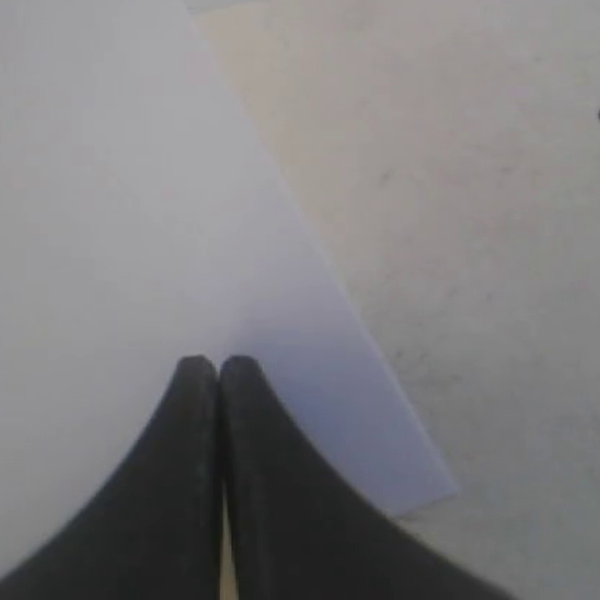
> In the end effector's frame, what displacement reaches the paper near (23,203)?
4.0cm to the left; 2.6cm up; 4.1cm forward
